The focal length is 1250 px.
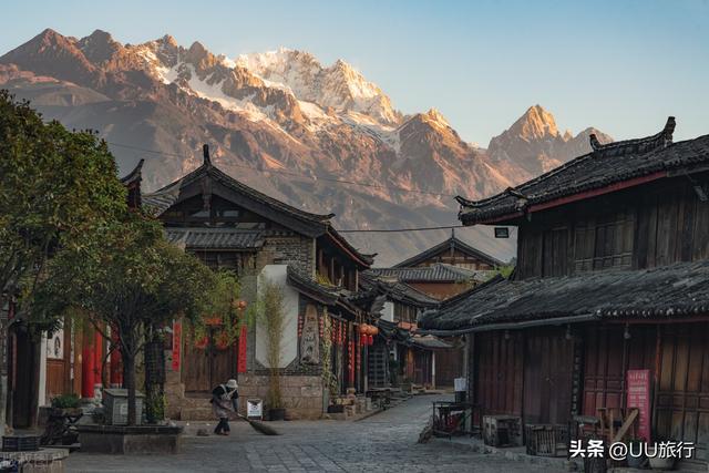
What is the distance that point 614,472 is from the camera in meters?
21.8

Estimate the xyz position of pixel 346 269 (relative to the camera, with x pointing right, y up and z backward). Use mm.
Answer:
(-375, -1500, -56531)

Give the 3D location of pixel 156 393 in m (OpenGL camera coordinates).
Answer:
(-4.82, -3.83, -30.53)

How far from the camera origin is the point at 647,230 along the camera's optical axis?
85.9 feet

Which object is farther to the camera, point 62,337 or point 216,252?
point 216,252

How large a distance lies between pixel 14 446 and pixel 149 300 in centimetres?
816

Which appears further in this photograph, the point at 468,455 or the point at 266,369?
the point at 266,369

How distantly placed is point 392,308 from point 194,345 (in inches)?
1393

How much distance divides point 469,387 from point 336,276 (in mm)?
20662

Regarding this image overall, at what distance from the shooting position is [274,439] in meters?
33.3

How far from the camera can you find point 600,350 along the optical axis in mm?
25750

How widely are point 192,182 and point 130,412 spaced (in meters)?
18.1

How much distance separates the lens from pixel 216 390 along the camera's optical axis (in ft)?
117

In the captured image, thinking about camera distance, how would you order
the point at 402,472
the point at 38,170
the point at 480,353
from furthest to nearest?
the point at 480,353 > the point at 402,472 > the point at 38,170

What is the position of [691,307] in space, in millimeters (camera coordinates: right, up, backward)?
(5431, -1142, -20172)

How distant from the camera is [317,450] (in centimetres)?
2917

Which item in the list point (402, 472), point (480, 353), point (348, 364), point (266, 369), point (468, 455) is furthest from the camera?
point (348, 364)

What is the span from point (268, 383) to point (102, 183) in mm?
21070

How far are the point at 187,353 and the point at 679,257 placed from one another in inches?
898

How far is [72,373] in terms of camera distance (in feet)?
120

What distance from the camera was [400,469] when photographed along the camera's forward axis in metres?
23.9

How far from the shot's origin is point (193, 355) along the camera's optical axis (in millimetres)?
43781

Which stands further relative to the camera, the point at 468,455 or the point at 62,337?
the point at 62,337
